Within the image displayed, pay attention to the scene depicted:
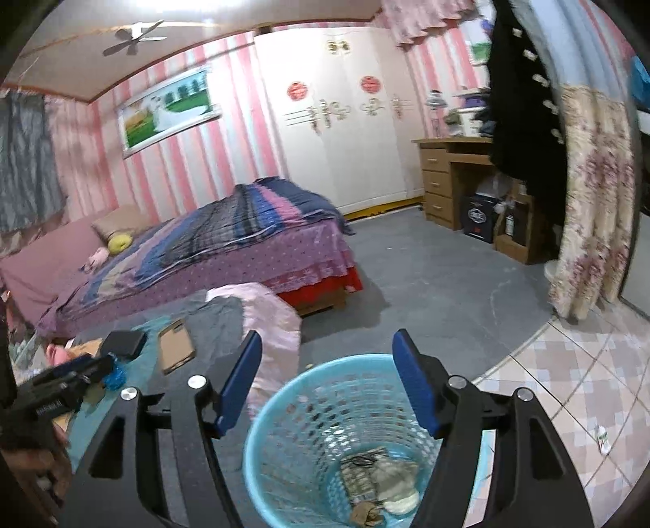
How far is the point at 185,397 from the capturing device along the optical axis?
6.3cm

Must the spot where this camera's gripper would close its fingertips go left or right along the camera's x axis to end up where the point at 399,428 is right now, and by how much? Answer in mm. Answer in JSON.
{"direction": "right", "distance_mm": 115}

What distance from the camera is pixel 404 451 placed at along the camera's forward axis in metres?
0.336

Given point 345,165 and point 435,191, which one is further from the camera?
point 345,165

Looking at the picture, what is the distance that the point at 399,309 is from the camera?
112.9 cm

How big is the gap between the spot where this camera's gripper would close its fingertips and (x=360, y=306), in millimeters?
1117

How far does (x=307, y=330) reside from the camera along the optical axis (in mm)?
1138

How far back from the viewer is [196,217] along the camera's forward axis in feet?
5.661

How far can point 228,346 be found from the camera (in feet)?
1.214

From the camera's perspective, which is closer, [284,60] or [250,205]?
[250,205]

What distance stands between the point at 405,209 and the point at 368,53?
1771mm

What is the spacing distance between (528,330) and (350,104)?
7.604ft

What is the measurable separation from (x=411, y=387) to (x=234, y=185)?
115.48 inches

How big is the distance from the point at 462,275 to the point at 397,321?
0.511 metres

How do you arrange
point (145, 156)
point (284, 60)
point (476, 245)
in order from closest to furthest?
point (476, 245) < point (284, 60) < point (145, 156)

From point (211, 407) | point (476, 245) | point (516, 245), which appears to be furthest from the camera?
point (476, 245)

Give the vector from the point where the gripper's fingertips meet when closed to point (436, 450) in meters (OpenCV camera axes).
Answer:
(0.157, 0.224, 0.130)

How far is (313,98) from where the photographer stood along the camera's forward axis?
6.409ft

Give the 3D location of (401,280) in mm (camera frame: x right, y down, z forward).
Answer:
(421, 77, 1342)

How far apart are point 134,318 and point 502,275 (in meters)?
1.599

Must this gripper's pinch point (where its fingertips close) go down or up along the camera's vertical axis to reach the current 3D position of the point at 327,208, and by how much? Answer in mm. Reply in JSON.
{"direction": "up", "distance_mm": 288}

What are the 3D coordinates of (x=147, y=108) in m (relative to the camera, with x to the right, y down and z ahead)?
(-2.100, -1.871, 1.933)

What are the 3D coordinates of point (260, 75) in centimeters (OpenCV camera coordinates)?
(-75.1, -219.3, 217.7)

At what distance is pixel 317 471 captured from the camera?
300 millimetres

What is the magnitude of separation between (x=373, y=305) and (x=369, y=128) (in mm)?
1840

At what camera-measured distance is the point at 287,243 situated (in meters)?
0.995

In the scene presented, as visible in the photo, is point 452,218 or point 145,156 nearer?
point 452,218
